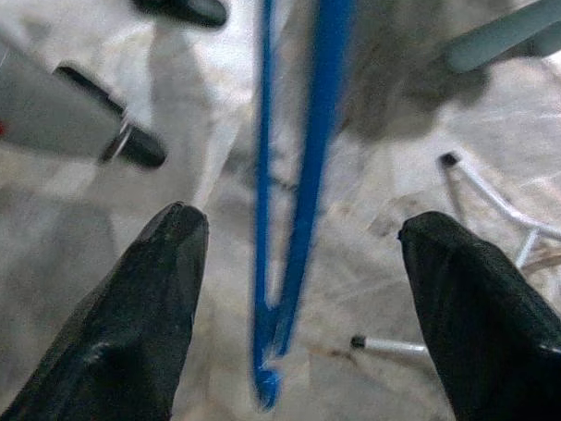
Q1. Camera distance of point (231,404)? Roughly is fine.
A1. roughly 857 mm

Q2. Please report the distance between the lens and point (164,138). Roughly is fine.
A2. roughly 747 mm

Q3. what depth is point (119,44) at
Roughly is fine.
A3. roughly 714 mm

Q4. Does the gap between the lens and point (109,284) exceed 100 mm? Answer yes or no.
A4. no

Q5. Find the distance between point (169,164) and the camera. Roughly is fine.
A5. roughly 753 mm

Q6. Tell me the depth offset from point (469,278) to point (140,13). Roughly is fine.
A6. roughly 645 mm

